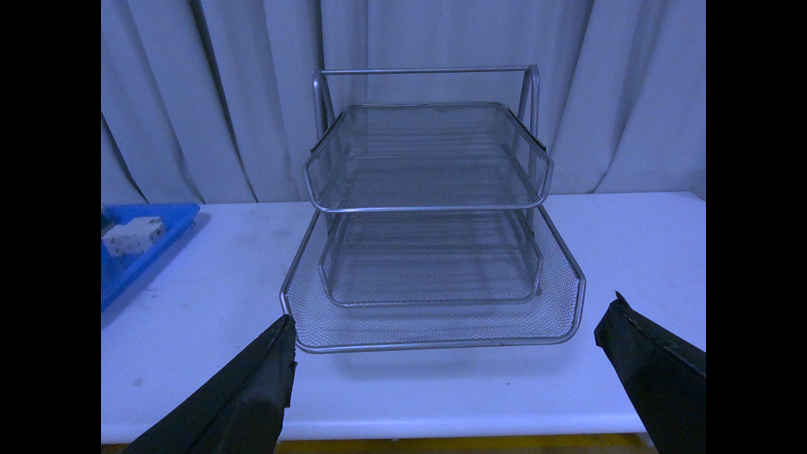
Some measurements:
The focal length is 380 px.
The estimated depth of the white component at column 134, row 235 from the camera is 582 millimetres.
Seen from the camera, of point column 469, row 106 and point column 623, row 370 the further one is point column 469, row 106.
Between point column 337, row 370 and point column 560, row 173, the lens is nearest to point column 337, row 370.
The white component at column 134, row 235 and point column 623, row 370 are 683 millimetres apart.
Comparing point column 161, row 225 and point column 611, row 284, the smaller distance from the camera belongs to point column 611, row 284.
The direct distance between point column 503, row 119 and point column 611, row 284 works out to 302 millimetres.
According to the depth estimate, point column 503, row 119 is 615 millimetres from the camera.
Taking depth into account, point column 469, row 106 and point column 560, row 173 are 221 millimetres apart.
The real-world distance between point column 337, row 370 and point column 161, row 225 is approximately 425 millimetres.
